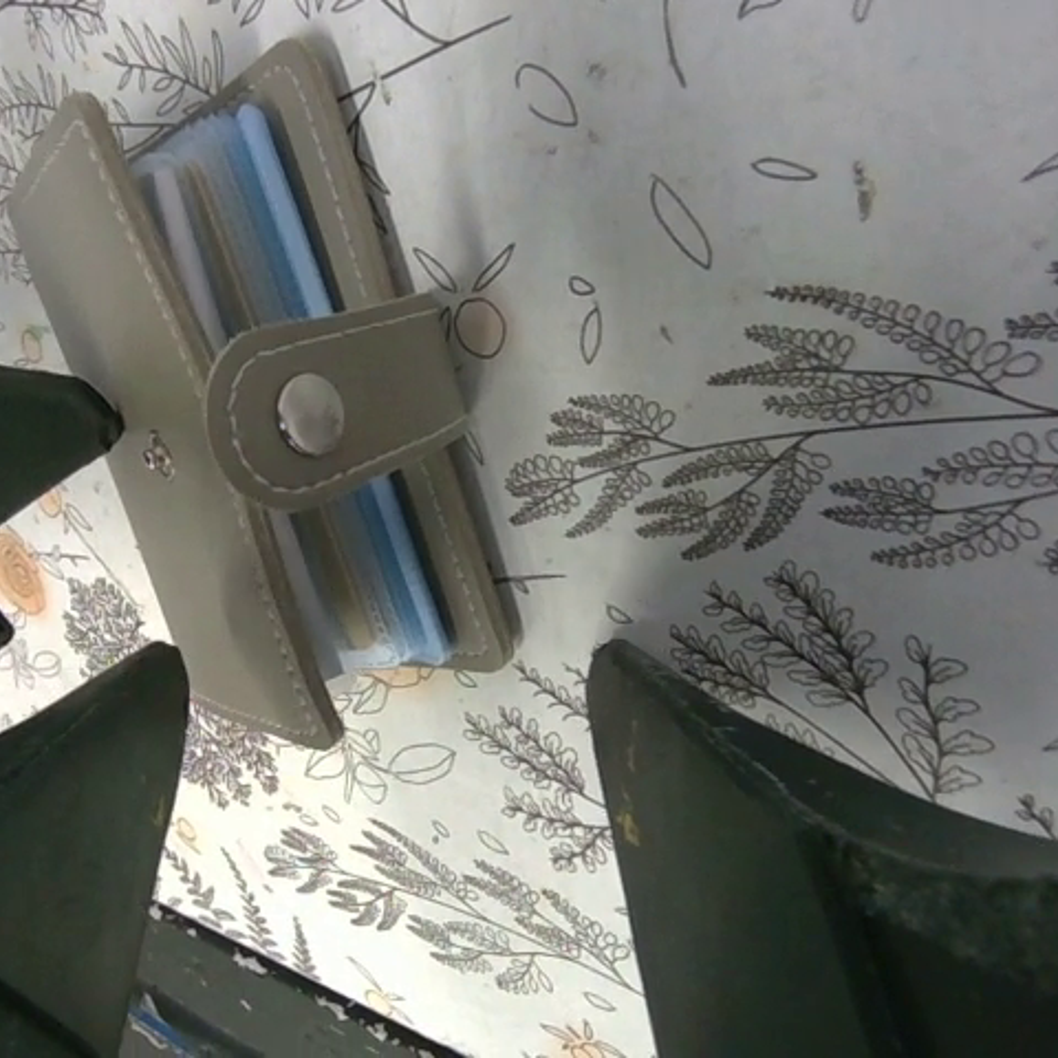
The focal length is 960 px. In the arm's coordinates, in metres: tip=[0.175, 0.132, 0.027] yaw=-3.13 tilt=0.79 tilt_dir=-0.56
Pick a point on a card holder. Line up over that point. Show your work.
Card holder: at (76, 208)
Where the gripper would land: (437, 622)
Error right in the picture ~ -0.059 m
Error up in the picture ~ 0.063 m
Picture right, in the arm's axes = (cos(yaw), sin(yaw)) = (cos(-3.13), sin(-3.13)) = (-1.000, -0.012)
Picture up, in the arm's axes = (-sin(yaw), cos(yaw)) = (0.012, -1.000)
Move = error right * picture right + error up * picture up = -0.059 * (-1.000, -0.012) + 0.063 * (0.012, -1.000) = (0.060, -0.062) m
Target = tip + move = (0.175, 0.132) + (0.060, -0.062) = (0.235, 0.070) m
Distance to move = sqrt(0.060**2 + (-0.062)**2) = 0.086 m
Lined up already (within 0.02 m)? 0.086 >= 0.02, so no
